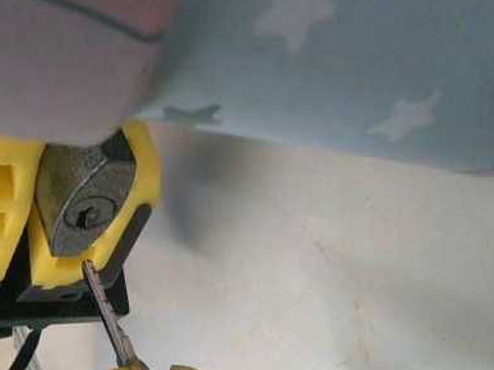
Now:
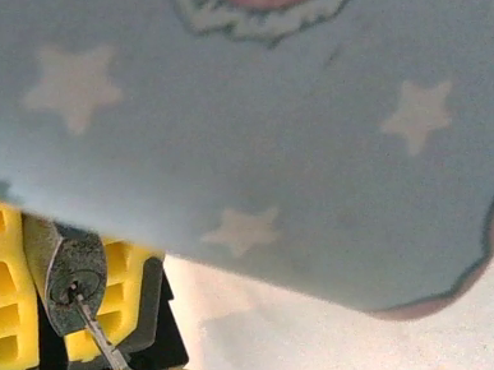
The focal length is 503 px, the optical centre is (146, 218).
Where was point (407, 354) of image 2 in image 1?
[291, 235]
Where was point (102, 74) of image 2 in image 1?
moved
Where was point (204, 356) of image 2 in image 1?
hidden
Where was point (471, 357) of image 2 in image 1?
[354, 213]
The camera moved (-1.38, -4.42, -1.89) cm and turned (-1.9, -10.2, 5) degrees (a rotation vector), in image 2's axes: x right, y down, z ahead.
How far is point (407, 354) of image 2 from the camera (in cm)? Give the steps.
In image 1: (291, 235)
Lens distortion: small
With the camera's turn undone = (291, 235) rotated by (1.9, 10.2, -5) degrees = (395, 201)
Shift in y = 201 − 354 = -153 px
Pixels from centre = 201 − 218 = -17 px
Depth = (focal length × move down − pixels from centre × move ahead) ÷ shift = (503 × (-4.42) − (-17) × (-1.89)) ÷ (-153) = (-2223.26 − 32.13) ÷ (-153) = -2255.39 ÷ (-153) = 14.7 cm
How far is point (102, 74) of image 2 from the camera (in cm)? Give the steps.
In image 1: it moved, so can't triangulate
Depth ≈ 4.4 cm
